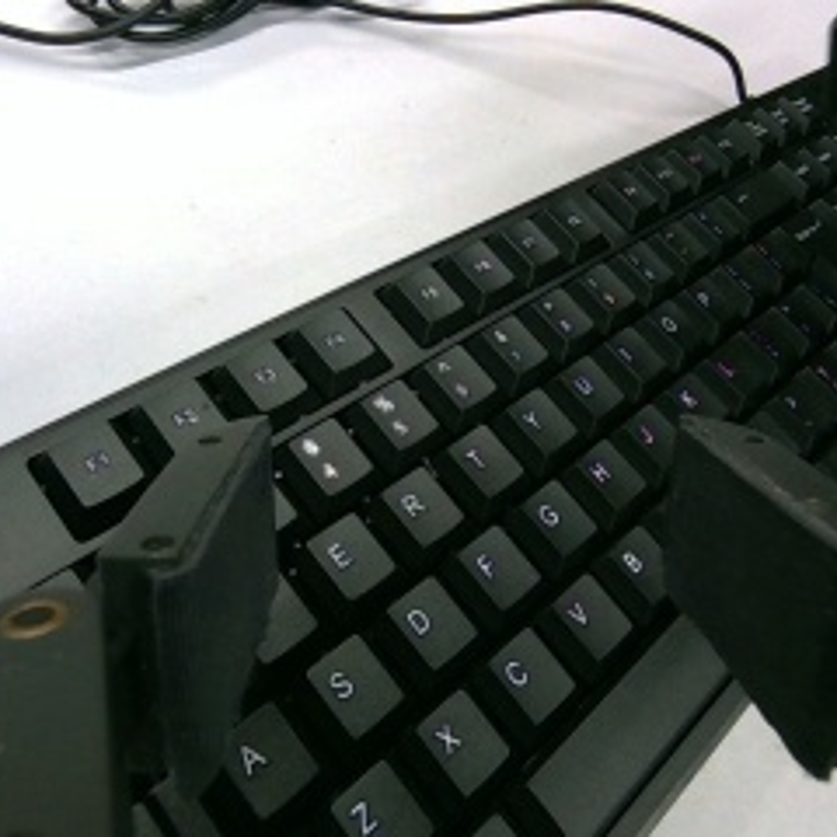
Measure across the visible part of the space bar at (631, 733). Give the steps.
Real span: about 1.5 cm
Opposite edges: (601, 706), (660, 759)
Span in the image = sqrt((660 - 601)^2 + (759 - 706)^2) = 79 px
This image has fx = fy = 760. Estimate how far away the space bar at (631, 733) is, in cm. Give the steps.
Depth = focal length * real span / span in the image = 760 * 1.5 / 79 = 14.4 cm
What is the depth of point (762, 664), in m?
0.083
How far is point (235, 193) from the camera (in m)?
0.215
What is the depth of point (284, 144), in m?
0.231
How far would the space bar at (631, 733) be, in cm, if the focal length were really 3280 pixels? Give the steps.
Depth = focal length * real span / span in the image = 3280 * 1.5 / 79 = 62.3 cm
